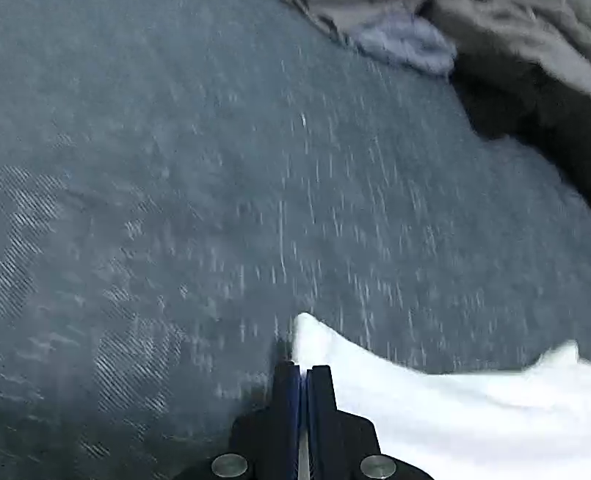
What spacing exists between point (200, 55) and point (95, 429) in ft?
0.70

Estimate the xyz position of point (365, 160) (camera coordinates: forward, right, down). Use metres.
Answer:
(0.253, 0.040, -0.045)

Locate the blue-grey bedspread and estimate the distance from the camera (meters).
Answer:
[42, 137], 0.166 meters

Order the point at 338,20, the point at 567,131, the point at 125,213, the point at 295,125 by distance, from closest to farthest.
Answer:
1. the point at 125,213
2. the point at 295,125
3. the point at 338,20
4. the point at 567,131

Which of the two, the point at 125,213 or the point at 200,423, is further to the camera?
the point at 125,213

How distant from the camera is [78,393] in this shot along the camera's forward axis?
0.388 feet

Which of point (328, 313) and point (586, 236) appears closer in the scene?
point (328, 313)

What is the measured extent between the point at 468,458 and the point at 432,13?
398 millimetres

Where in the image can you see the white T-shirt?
(554, 460)

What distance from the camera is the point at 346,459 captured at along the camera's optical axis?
82 mm

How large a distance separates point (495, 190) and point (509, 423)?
206 mm

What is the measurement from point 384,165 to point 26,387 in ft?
0.71

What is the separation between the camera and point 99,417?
0.12 metres

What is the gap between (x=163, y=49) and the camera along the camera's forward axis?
237 mm

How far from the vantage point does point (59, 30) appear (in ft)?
0.69

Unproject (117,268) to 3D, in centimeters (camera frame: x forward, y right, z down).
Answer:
(14.9, -6.2, 1.0)

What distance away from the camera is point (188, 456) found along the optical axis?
12.3 cm

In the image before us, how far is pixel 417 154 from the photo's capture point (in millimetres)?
288

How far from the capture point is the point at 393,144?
0.28 m
